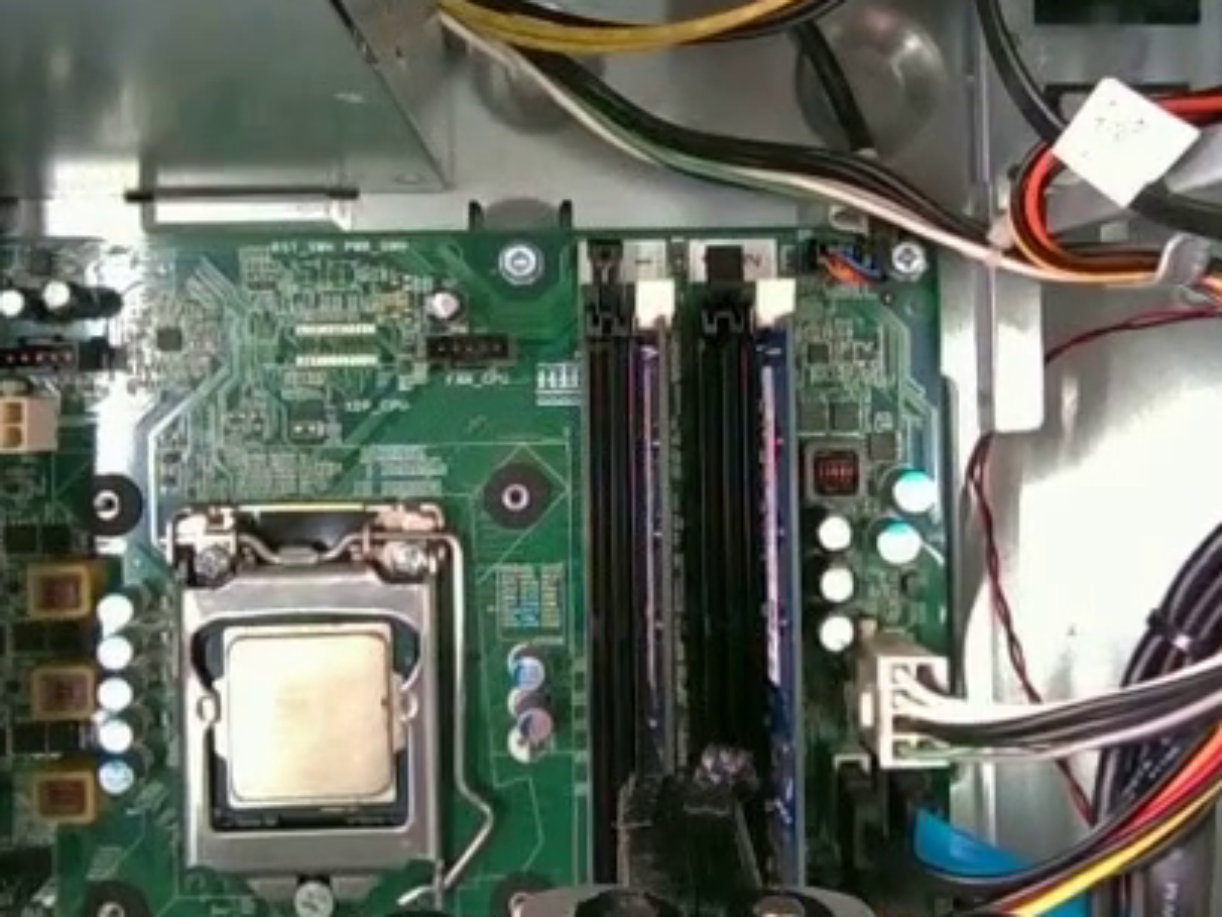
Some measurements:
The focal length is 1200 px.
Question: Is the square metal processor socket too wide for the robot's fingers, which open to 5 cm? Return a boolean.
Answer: False

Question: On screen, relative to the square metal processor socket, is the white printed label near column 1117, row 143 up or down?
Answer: up

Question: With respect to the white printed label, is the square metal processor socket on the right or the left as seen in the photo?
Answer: left

